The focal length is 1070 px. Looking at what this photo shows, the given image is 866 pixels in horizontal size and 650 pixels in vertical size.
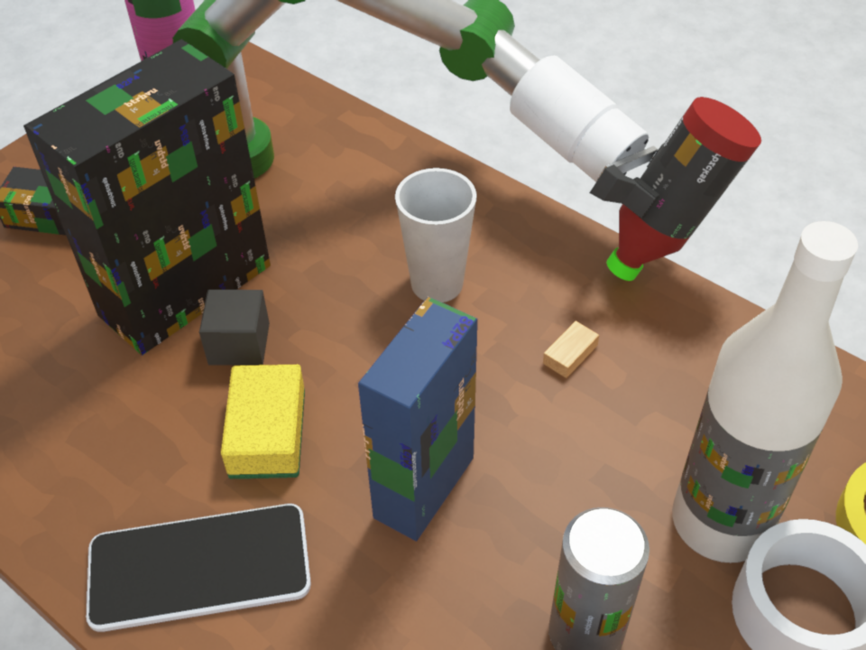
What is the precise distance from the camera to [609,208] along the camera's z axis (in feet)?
7.564

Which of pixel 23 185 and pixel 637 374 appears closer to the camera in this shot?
pixel 637 374

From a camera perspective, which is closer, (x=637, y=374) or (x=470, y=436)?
(x=470, y=436)

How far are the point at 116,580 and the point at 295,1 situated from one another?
47.4 centimetres

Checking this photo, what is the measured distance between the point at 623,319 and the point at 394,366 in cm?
31.8

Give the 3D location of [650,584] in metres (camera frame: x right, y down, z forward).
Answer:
(0.159, 0.190, 0.780)

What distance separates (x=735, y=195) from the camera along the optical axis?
2.327m

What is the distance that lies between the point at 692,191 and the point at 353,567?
40.5 centimetres

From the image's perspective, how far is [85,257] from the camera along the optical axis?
0.873m

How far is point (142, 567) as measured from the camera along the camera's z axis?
786 mm

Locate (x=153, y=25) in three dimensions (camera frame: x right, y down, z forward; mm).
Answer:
(-290, -311, 1108)

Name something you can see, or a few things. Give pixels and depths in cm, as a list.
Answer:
- box (154, 190): 82.8 cm

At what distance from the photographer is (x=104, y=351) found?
3.043ft

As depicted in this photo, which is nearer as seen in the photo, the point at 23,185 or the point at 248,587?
the point at 248,587

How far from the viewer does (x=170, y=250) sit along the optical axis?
87.7cm

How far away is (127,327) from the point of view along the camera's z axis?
903 mm

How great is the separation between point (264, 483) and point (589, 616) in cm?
29.0

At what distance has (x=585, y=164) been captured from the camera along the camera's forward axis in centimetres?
92.6
